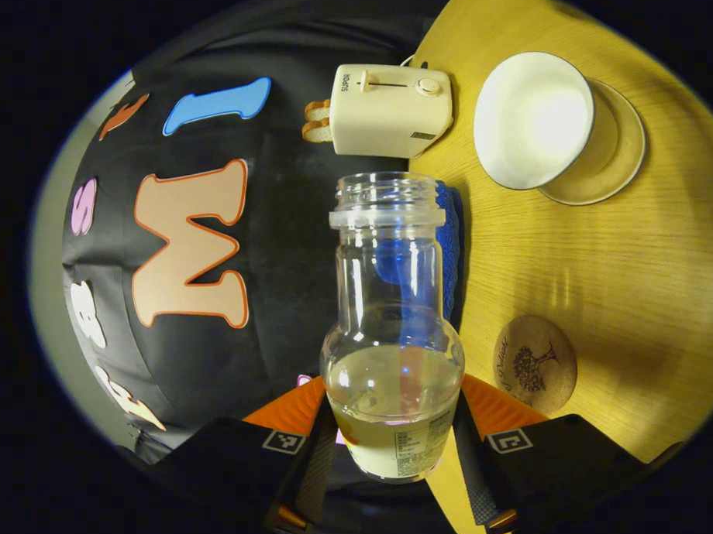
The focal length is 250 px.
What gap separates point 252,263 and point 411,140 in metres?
0.400

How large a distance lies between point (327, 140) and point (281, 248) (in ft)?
0.850

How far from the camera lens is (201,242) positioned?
45.1 cm

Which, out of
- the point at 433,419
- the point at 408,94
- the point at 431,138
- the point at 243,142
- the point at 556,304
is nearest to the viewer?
the point at 433,419

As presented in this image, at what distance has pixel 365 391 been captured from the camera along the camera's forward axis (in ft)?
0.264

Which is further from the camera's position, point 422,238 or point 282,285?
point 282,285

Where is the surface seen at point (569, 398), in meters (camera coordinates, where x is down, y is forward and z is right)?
(0.111, 0.105, 0.148)

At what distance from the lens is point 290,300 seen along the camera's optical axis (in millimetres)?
519

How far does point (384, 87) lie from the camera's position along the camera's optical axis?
0.252 metres

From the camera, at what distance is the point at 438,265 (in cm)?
8.9

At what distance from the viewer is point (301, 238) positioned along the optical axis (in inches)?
20.03

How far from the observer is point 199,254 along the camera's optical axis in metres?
0.455

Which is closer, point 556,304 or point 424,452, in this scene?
point 424,452

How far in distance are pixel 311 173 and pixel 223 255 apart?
0.266 metres

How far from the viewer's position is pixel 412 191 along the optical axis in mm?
80

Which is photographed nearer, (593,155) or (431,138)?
(593,155)

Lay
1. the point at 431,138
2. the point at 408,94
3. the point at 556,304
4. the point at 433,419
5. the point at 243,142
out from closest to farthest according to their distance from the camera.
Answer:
1. the point at 433,419
2. the point at 556,304
3. the point at 408,94
4. the point at 431,138
5. the point at 243,142

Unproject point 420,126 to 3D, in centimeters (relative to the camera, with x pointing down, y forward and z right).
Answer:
(-22.5, 28.8, 8.0)

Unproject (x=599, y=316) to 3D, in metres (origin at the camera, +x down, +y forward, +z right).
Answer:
(0.034, 0.094, 0.145)

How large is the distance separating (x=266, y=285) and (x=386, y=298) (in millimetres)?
467

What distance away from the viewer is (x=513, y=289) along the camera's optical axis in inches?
7.45

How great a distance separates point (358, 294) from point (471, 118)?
0.310 meters

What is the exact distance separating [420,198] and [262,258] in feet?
1.538
